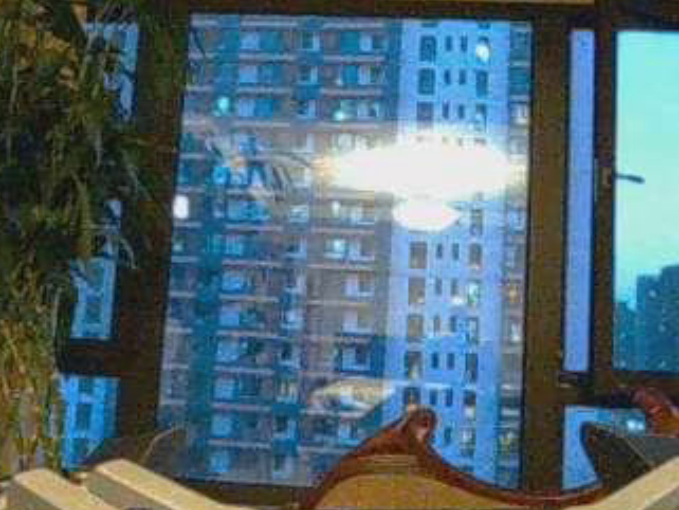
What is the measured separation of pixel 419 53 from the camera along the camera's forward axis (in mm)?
2894

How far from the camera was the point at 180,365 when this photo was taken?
2838mm

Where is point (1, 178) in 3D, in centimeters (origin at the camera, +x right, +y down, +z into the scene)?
(-76.6, -17.3, 188.0)

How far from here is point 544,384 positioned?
9.026 ft

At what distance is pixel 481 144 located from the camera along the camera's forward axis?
285.9cm

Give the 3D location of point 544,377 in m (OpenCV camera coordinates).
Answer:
(0.675, 0.404, 2.753)

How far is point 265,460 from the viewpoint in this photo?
2801 millimetres

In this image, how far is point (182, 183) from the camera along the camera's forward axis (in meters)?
2.890

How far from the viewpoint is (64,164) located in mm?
1932

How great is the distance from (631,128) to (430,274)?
827 millimetres

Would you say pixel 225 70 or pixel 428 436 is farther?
pixel 225 70

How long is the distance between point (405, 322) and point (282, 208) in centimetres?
57.2

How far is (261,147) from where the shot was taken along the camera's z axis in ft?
9.484

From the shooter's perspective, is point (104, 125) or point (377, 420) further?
point (377, 420)

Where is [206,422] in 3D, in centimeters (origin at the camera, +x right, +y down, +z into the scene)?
(-45.1, 56.2, 281.9)

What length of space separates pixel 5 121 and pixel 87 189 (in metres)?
0.233

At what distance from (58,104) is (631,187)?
1.816 meters

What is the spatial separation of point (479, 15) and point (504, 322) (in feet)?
3.495

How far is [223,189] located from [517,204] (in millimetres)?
1009

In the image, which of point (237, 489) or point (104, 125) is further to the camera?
point (237, 489)

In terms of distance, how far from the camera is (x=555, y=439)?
8.972ft
